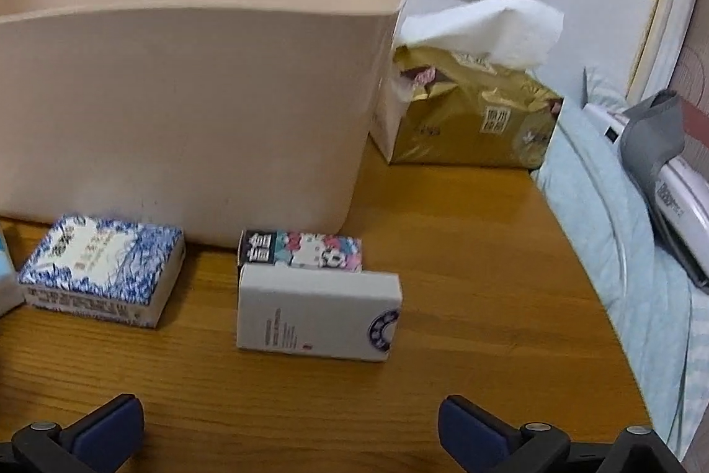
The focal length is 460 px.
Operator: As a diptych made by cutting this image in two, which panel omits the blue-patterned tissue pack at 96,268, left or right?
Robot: right
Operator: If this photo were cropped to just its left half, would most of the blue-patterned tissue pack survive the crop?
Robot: yes
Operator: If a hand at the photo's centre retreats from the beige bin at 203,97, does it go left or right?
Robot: right
